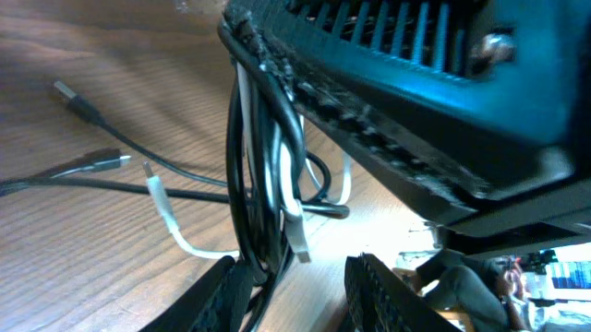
[request] Find the depth of point 45,97. Answer in cm.
[reply] 19.4
[request] Between point 405,170 and point 133,174, how much farther out is the latter (cm)?
[reply] 16.3
[request] Estimate the distance from the camera to point 219,62. Answer in cm.
[reply] 32.3
[request] If I'm looking through this camera, how far away is point 281,197 (cm)?
[reply] 8.4
[request] If I drew a straight line from point 133,174 to point 281,197, how long would it be (cm)?
[reply] 19.0
[request] Roughly how far is point 405,170 from point 45,97 in the actual scene (cm)?
[reply] 23.3
[request] What's the camera depth reading for point 319,87 (cm)?
[reply] 6.5
[request] Can you estimate how far point 219,62 is from point 254,27 (cm)?
[reply] 27.7
